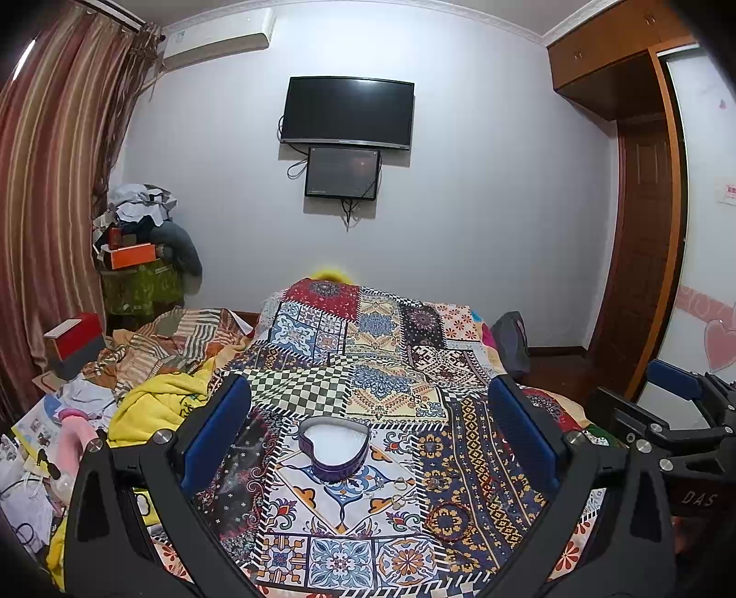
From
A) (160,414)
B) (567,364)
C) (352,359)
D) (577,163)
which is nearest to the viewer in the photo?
(160,414)

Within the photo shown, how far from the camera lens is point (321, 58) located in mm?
1257

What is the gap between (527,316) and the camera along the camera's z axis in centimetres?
178.8

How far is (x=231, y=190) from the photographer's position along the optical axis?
147.8 centimetres

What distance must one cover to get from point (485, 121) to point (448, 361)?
1.50 meters

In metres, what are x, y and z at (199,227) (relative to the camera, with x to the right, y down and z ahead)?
(-1.075, -0.435, 1.526)

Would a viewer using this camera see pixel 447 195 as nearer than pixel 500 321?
Yes

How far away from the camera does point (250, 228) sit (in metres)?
1.55

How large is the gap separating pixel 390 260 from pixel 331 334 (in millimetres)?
929

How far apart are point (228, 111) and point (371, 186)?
3.486ft

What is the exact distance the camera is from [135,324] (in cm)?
121.9

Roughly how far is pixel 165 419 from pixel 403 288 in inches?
57.63

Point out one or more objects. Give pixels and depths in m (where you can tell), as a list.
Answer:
- patchwork bedspread (368, 364): 0.593 m
- dark red bead bracelet (445, 521)
- yellow blanket (157, 405): 0.402 m
- wooden door (644, 258)
- grey bag (508, 343): 1.541 m
- purple heart-shaped box (335, 449): 0.339 m

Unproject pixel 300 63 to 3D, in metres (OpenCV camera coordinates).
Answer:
(-0.426, -1.433, 1.262)

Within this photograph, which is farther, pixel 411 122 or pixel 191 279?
pixel 191 279

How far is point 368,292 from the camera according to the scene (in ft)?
3.33

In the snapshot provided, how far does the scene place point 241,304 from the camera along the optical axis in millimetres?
1694

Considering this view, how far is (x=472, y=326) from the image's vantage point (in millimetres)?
940
